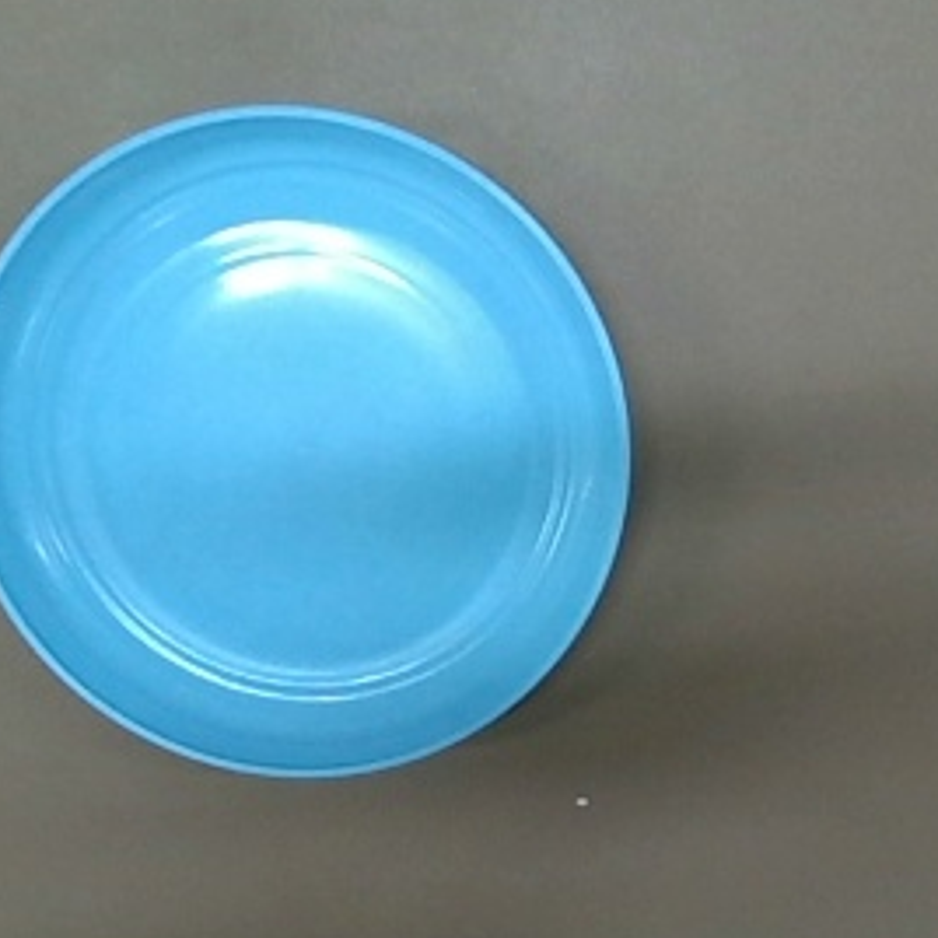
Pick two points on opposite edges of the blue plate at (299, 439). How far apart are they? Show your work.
Actual size ≈ 19.7 cm
Edge pixels: (292, 110), (292, 775)
Size in pixels = 775 - 110 = 665 px
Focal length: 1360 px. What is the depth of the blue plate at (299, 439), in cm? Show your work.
Distance from the camera = focal length · actual size / size in pixels = 1360 · 19.7 / 665 = 40.3 cm
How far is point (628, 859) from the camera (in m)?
0.451
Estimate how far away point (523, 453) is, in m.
0.411
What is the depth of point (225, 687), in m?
0.423
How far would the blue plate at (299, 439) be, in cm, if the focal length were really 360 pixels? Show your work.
Distance from the camera = focal length · actual size / size in pixels = 360 · 19.7 / 665 = 10.7 cm
